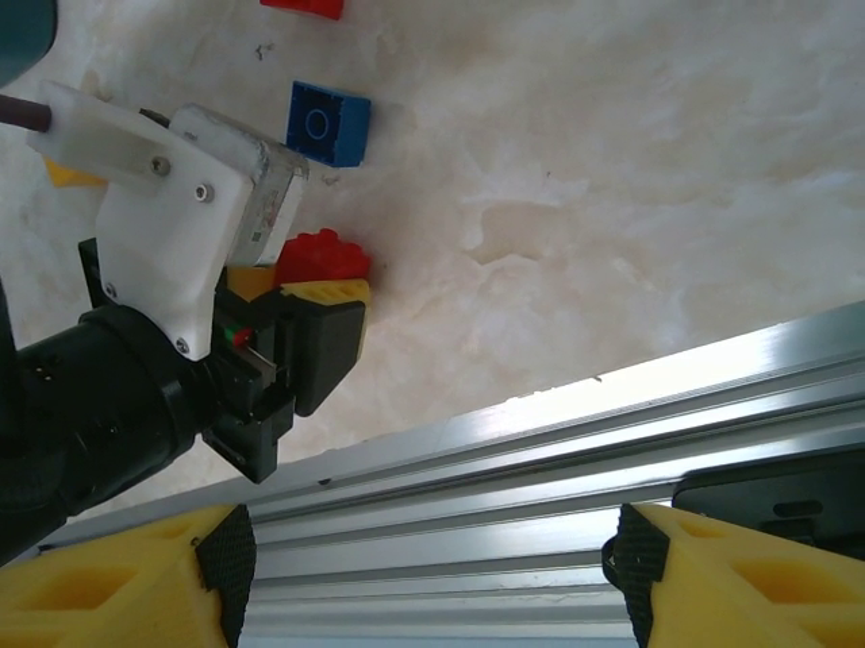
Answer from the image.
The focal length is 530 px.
In image coordinates where y increases downward, which object has the bigger y value: the red lego at (314,257) or the blue lego at (329,120)?
Answer: the red lego
A scan reads the image's pixels row by row starting from the bottom. Which does it reach first, the red lego at (314,257) or the blue lego at (329,120)?
Answer: the red lego
If the red lego at (314,257) were moved to the opposite side of the gripper, would it then be to the right of the gripper from the camera's view?
Answer: yes
